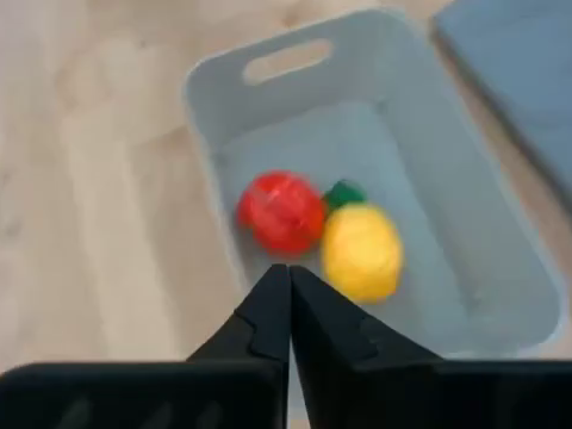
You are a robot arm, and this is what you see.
nearer to lens (point (380, 28) / point (11, 179)): point (380, 28)
point (198, 126) z distance from camera (millimeters): 235
3D dist point (86, 259) to point (380, 28) (millimeters): 249
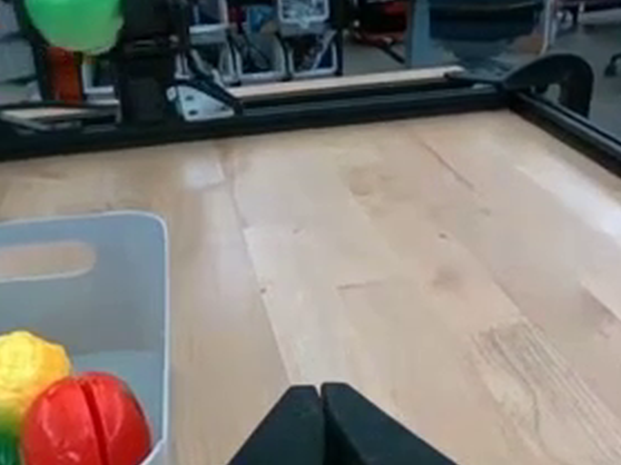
nearer to lens (point (599, 41) / point (564, 434)): point (564, 434)
point (101, 103) z distance from camera (millimeters): 753
3D dist point (241, 370) to point (101, 103) (millimeters): 478
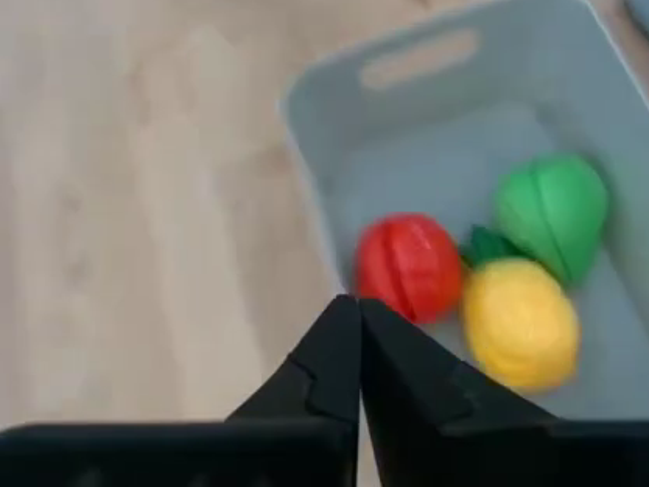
nearer to lens (point (47, 234) / point (643, 73)): point (643, 73)
point (168, 30) z distance from camera (millimeters): 350
3D dist point (643, 73) to point (168, 30) (millimeters): 300
